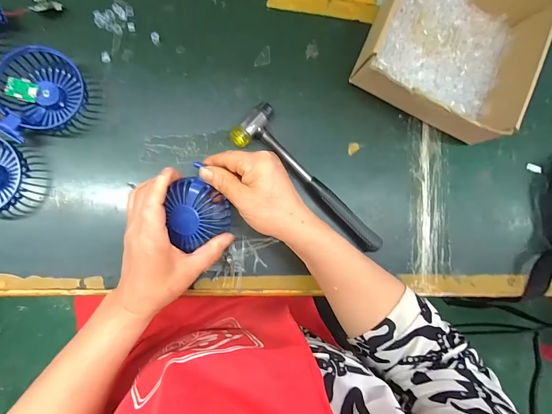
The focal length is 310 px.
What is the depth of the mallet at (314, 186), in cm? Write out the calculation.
Edges: (245, 118), (378, 250)
Real span ≈ 24.2 cm
Span in pixels = √((378 - 245)² + (250 - 118)²) = 187 px
Depth = focal length × real span / span in pixels = 310 × 24.2 / 187 = 40.1 cm
